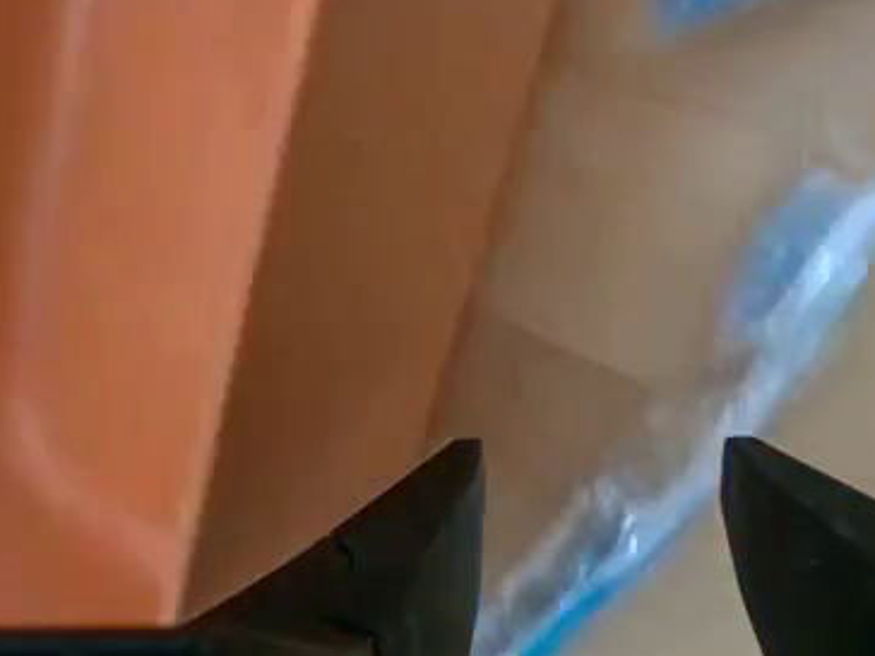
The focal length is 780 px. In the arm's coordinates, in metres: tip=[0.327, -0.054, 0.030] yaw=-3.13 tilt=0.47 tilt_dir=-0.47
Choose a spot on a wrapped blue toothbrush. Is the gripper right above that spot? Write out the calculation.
Wrapped blue toothbrush: pixel (739, 390)
Where the gripper would land: (663, 415)
Error right in the picture ≈ 0.013 m
Error up in the picture ≈ 0.006 m
Picture right, in the arm's axes = (cos(yaw), sin(yaw)) = (cos(-3.13), sin(-3.13)) = (-1.000, -0.012)
Picture up, in the arm's axes = (-sin(yaw), cos(yaw)) = (0.012, -1.000)
Move = error right * picture right + error up * picture up = 0.013 * (-1.000, -0.012) + 0.006 * (0.012, -1.000) = (-0.013, -0.006) m
Goal = tip + move = (0.327, -0.054) + (-0.013, -0.006) = (0.314, -0.060) m
Length of the move = sqrt((-0.013)^2 + (-0.006)^2) = 0.014 m
Lined up (within 0.02 m)? 0.014 < 0.02, so yes
